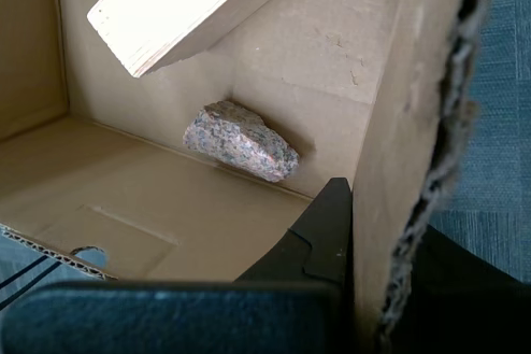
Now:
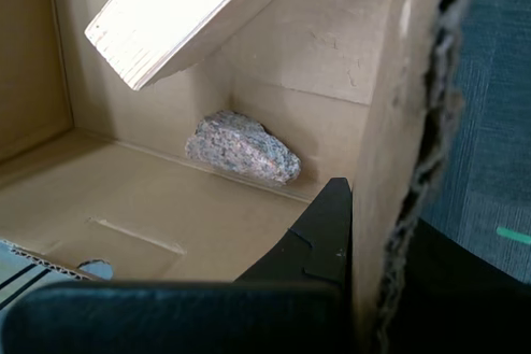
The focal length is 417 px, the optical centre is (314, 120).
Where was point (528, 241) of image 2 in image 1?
out of view
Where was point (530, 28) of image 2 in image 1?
out of view
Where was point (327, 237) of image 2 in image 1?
on the gripper
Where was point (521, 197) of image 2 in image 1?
out of view
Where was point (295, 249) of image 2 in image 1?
on the gripper
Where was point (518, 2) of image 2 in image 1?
out of view
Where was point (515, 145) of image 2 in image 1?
out of view
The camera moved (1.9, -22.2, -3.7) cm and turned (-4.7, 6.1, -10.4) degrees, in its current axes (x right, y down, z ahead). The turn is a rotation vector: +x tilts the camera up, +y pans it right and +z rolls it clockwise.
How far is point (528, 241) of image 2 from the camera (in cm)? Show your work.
Match in image 1: out of view, so can't triangulate
Depth by eye: about 24.0 cm
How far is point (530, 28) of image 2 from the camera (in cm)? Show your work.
Match in image 1: out of view, so can't triangulate
Depth by eye: about 21.8 cm
